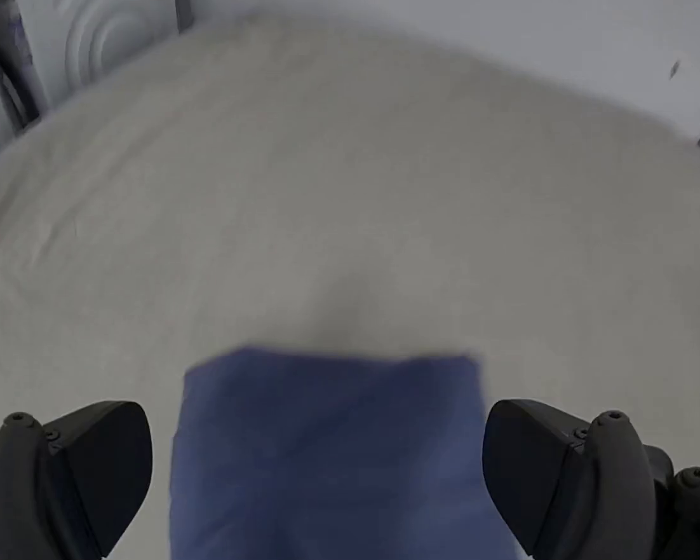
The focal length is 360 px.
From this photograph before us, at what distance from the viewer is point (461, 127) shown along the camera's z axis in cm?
54.2

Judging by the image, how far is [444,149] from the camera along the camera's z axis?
0.492 metres

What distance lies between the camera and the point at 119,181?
0.385 meters

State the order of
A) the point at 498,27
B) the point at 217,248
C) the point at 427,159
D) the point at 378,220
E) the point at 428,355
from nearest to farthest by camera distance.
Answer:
the point at 428,355 → the point at 217,248 → the point at 378,220 → the point at 427,159 → the point at 498,27

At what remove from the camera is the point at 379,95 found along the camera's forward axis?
1.901ft

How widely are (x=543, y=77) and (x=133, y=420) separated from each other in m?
1.165

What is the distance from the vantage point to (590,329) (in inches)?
13.15

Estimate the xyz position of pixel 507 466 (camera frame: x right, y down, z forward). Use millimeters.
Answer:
(44, 53, 87)

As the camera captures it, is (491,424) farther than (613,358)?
No

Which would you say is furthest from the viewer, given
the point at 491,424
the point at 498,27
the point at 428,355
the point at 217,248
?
the point at 498,27

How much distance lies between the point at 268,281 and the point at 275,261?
0.98 inches

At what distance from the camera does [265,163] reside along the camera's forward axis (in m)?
0.428

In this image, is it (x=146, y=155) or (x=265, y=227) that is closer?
(x=265, y=227)

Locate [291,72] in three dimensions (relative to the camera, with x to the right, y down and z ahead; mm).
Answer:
(-109, -400, 610)

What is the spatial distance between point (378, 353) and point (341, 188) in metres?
0.207

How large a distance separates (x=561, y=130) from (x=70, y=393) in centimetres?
85.8

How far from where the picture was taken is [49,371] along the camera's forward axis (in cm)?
24.3

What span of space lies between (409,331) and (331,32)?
2.879 ft

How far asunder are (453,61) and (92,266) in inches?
35.22

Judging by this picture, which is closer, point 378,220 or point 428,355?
point 428,355

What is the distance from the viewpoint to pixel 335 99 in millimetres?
551

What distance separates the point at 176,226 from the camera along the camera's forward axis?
0.354 metres

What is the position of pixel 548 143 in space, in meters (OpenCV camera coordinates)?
(0.362, -0.231, 0.554)
